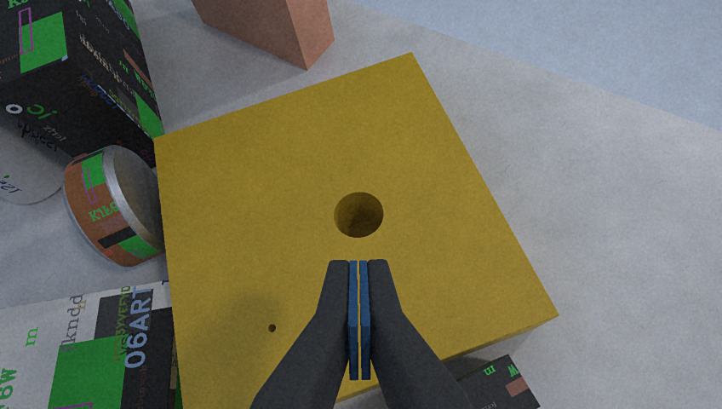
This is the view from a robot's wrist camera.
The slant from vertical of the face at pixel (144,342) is 90°.
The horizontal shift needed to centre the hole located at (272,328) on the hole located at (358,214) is 0.09 m.
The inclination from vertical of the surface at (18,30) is 90°.
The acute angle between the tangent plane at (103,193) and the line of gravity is 69°.
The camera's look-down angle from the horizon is 64°.
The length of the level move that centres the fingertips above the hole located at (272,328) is 0.06 m.
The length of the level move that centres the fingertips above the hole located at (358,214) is 0.07 m.
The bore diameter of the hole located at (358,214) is 0.03 m.
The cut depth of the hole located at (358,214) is 0.05 m.
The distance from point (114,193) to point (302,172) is 0.12 m.
